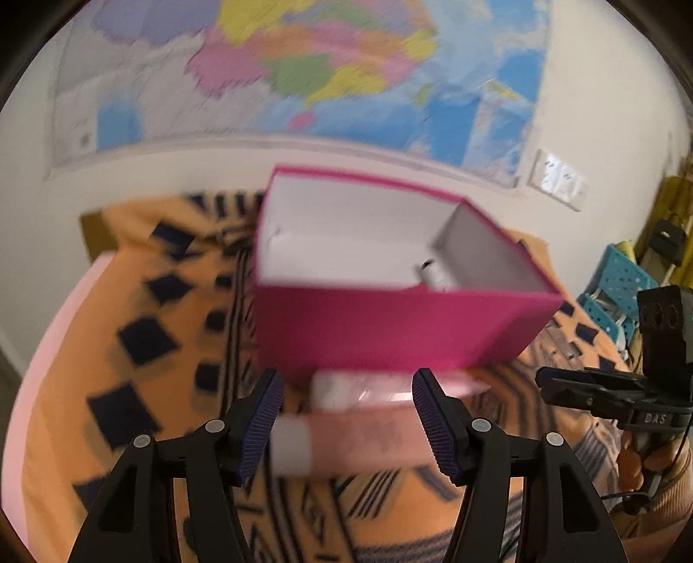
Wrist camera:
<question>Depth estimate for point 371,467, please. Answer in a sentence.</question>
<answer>The camera sees point 371,467 at a depth of 15.1 cm.</answer>
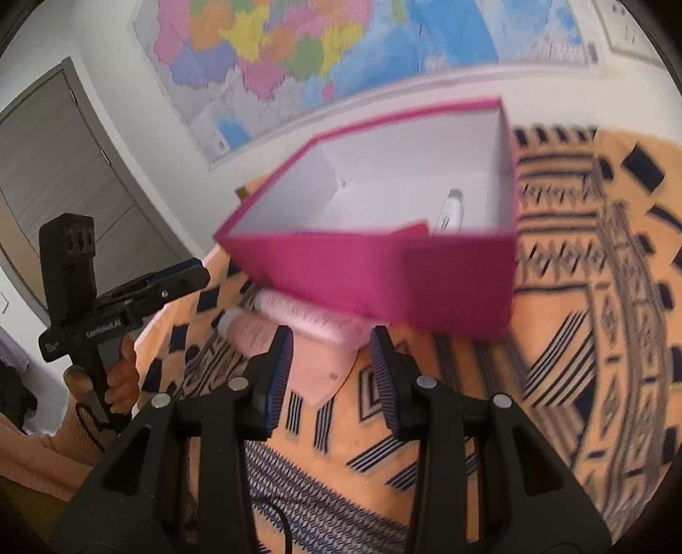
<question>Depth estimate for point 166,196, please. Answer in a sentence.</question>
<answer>The camera sees point 166,196 at a depth of 112.1 cm.</answer>
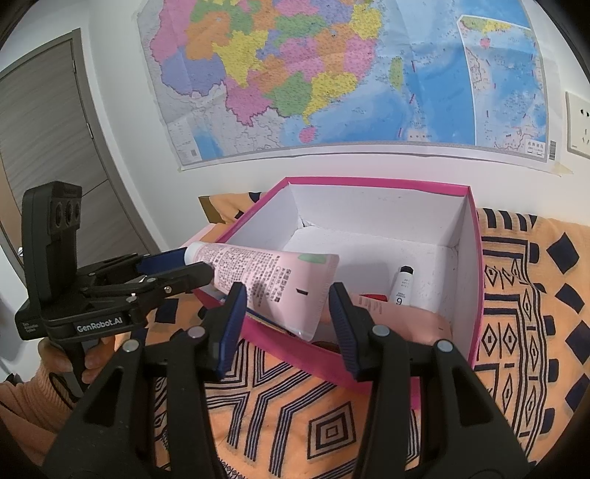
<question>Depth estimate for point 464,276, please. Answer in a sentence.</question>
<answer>The camera sees point 464,276 at a depth of 18.8 cm.</answer>
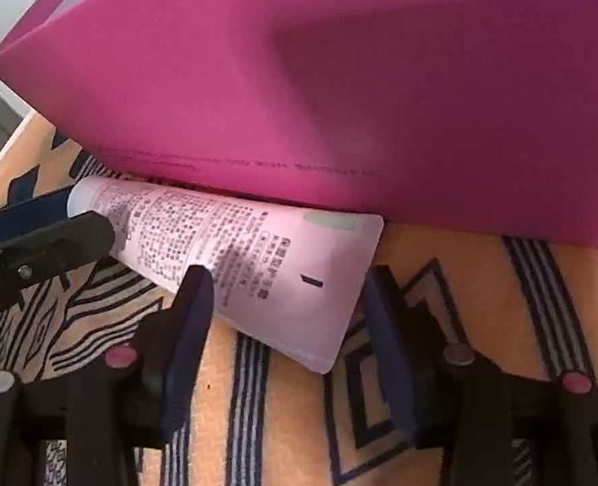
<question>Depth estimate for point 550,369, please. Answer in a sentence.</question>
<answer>The camera sees point 550,369 at a depth of 9.3 cm.</answer>
